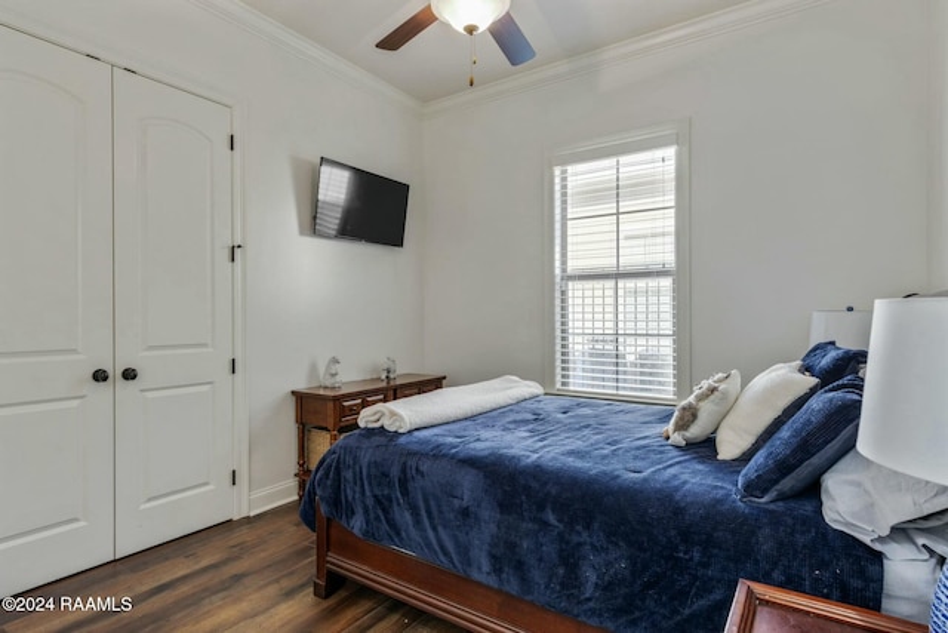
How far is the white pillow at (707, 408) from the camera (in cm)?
199.5
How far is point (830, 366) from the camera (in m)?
1.79
